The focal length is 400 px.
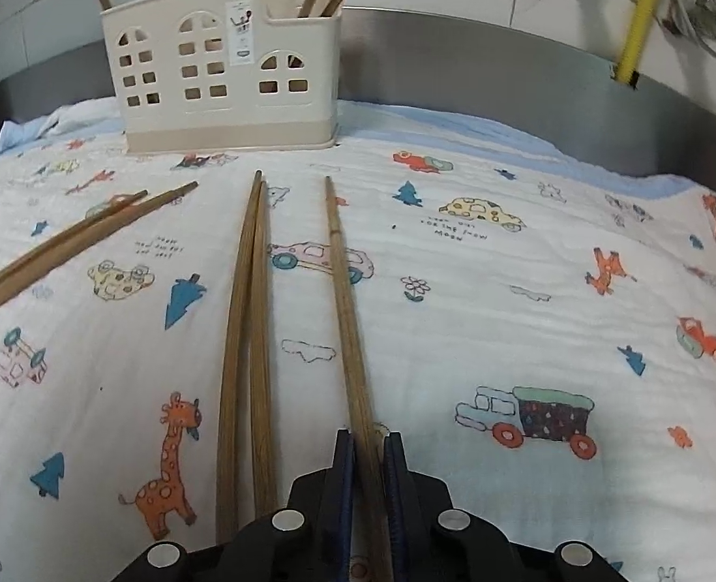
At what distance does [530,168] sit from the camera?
1.005 ft

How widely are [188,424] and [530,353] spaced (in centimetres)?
13.9

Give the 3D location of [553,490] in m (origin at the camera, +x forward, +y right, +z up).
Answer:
(0.112, 0.067, -0.066)

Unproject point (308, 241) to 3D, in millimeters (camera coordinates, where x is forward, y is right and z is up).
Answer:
(208, -26, 26)

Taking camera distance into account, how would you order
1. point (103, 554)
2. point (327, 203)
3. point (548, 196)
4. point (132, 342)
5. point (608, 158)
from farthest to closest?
point (608, 158)
point (548, 196)
point (327, 203)
point (132, 342)
point (103, 554)

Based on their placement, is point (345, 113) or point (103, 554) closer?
point (103, 554)

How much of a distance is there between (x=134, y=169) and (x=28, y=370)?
0.201m

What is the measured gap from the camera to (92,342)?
15.2cm

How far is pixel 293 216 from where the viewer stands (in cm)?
22.5

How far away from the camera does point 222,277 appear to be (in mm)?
183

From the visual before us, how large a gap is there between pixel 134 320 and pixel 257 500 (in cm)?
10.3

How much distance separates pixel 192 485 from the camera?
0.111 metres

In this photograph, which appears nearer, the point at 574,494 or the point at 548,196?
the point at 574,494

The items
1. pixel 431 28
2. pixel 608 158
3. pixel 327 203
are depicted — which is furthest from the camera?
pixel 608 158

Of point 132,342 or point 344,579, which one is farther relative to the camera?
point 132,342

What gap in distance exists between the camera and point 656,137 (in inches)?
12.41

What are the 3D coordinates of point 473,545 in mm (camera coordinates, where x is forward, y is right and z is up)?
(62, 22, -47)

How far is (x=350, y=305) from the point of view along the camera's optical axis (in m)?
0.170

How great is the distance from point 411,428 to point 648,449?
101 millimetres

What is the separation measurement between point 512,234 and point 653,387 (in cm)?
11.8

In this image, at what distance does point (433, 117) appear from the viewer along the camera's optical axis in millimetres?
359

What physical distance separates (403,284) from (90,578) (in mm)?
176

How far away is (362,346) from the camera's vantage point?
0.517ft
